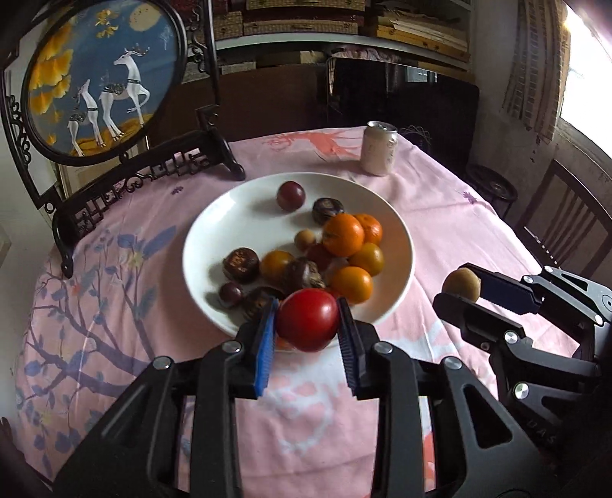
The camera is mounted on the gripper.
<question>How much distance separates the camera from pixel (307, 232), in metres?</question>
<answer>0.264 m</answer>
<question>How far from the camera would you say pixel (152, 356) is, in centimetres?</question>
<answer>18.1 cm</answer>
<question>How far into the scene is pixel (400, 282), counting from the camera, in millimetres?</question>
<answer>215 mm</answer>
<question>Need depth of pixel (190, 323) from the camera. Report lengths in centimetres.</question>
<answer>20.9 cm</answer>
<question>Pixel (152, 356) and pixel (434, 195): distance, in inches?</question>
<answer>17.9 in</answer>
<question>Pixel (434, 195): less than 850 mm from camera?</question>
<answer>yes</answer>
